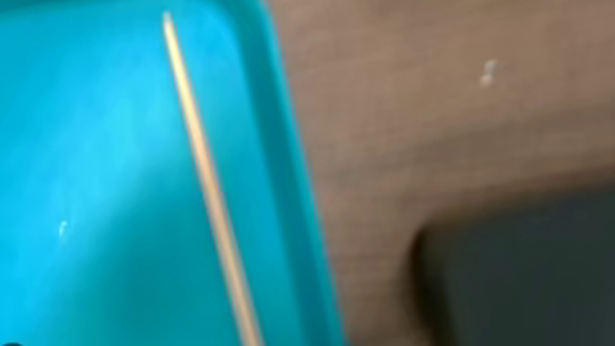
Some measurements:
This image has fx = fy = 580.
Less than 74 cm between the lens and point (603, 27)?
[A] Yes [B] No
A
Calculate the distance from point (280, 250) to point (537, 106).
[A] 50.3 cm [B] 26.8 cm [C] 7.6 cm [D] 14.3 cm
D
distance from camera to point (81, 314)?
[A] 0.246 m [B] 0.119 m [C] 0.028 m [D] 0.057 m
A
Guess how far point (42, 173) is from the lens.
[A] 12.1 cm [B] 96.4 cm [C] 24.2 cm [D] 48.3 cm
C
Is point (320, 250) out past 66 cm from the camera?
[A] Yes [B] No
B
